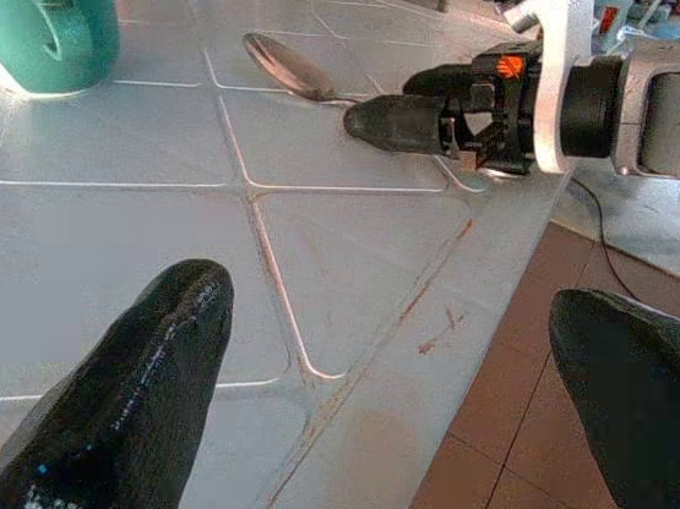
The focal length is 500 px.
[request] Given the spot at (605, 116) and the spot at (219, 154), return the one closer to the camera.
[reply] the spot at (605, 116)
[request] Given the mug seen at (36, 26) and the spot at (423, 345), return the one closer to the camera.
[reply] the spot at (423, 345)
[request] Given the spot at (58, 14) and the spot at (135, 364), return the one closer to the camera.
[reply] the spot at (135, 364)
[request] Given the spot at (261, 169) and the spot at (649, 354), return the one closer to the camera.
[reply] the spot at (649, 354)
